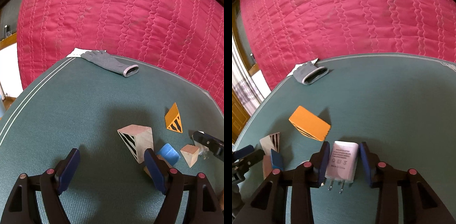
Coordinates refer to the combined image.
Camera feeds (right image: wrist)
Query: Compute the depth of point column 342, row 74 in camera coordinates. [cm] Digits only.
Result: 27.8
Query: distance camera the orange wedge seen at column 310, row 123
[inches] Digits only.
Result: 5.8
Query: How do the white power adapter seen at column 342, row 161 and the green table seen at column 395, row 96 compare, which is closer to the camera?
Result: white power adapter
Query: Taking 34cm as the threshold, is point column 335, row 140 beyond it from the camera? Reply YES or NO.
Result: NO
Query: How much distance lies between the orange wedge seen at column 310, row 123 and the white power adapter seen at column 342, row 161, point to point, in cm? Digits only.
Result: 7.5
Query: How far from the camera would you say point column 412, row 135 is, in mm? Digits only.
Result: 117
